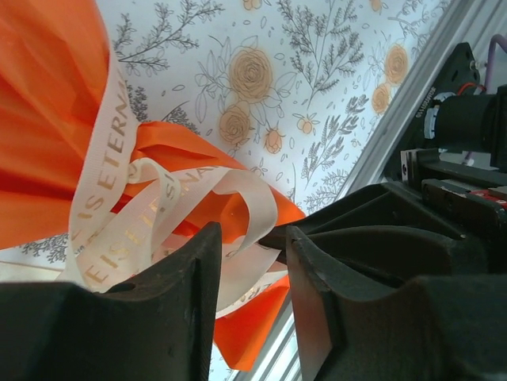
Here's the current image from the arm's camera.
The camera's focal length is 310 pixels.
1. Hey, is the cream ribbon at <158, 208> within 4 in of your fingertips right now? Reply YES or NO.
YES.
